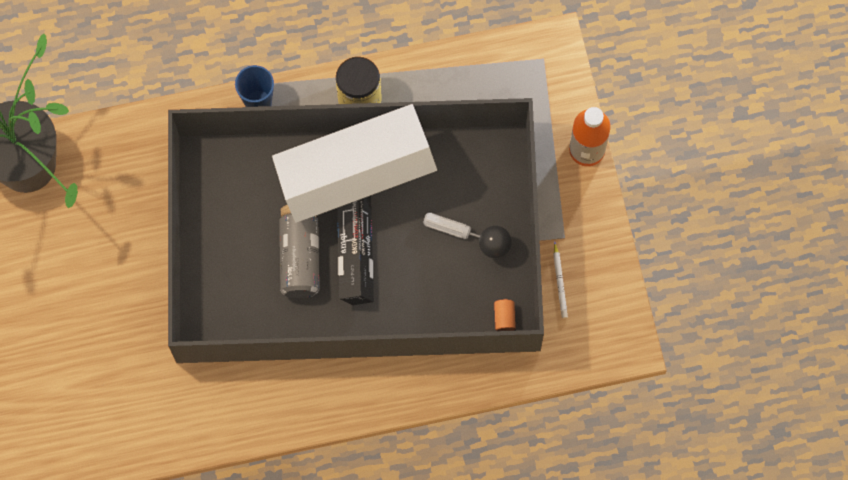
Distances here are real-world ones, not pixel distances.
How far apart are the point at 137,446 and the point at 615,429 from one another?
1.29 metres

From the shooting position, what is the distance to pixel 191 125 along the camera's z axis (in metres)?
3.80

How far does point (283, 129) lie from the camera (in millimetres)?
3833

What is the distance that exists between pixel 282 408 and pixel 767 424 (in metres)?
1.33

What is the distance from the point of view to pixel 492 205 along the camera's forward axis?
12.510ft

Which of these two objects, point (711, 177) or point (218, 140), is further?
point (711, 177)

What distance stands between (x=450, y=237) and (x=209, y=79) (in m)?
1.24

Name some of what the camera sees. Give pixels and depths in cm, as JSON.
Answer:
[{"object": "can", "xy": [358, 81], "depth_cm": 376.3}, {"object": "jar", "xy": [298, 256], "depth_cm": 372.2}]

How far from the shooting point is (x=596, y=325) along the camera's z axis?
3.76 metres

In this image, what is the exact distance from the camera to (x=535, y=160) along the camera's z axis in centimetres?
371.2

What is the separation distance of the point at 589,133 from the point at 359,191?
0.39m

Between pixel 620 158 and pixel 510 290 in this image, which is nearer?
pixel 510 290

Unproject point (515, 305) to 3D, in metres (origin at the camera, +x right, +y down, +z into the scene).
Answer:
(0.151, 0.108, 3.764)

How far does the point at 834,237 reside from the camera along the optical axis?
4.78m

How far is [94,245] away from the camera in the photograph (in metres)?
3.80

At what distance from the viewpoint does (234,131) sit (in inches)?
150.96

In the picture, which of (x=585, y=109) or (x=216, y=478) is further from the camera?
(x=216, y=478)

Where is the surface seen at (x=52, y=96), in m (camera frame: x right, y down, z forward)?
(-0.796, -0.307, 4.871)
